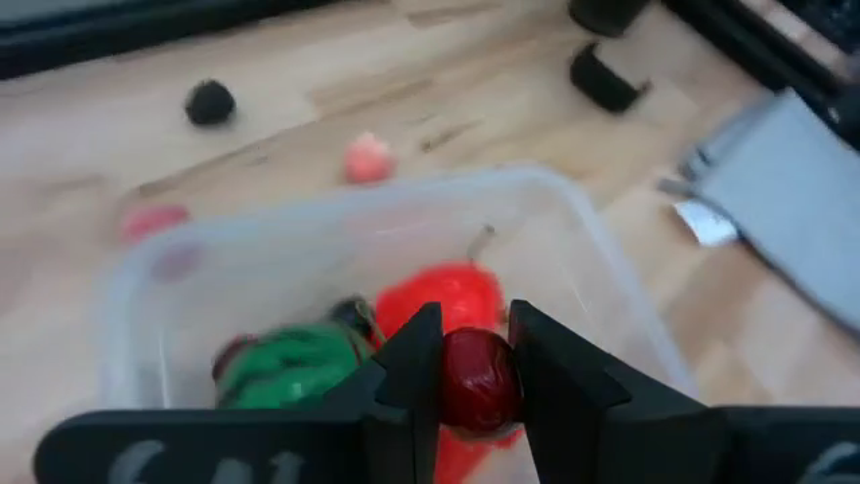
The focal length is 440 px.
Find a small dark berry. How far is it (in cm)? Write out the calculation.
Position in the image: (210, 105)
Endpoints: (192, 122), (225, 89)
Span in the image = sqrt((225 - 192)^2 + (122 - 89)^2) = 47 px
Real span: about 2.7 cm
Distance from the camera = focal length * real span / span in the image = 440 * 2.7 / 47 = 25.3 cm
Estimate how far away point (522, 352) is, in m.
0.090
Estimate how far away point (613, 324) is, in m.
0.175
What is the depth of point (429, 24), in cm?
34.6
